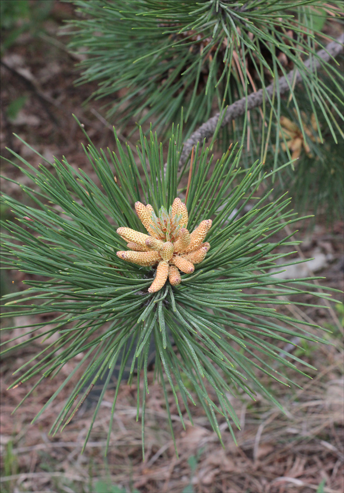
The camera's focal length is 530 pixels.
The yellow pollen cone at (x=159, y=277) lies at roughly 35 cm from the camera.
Seen from the camera, pixel (x=172, y=255) lies at a depth of 37 cm.
The distance between the lens and pixel (x=107, y=222) is 38 cm.
The distance from the camera to pixel (x=249, y=244) is 34 cm.
Pixel (x=146, y=213) has a depth from the camera of 37 cm.
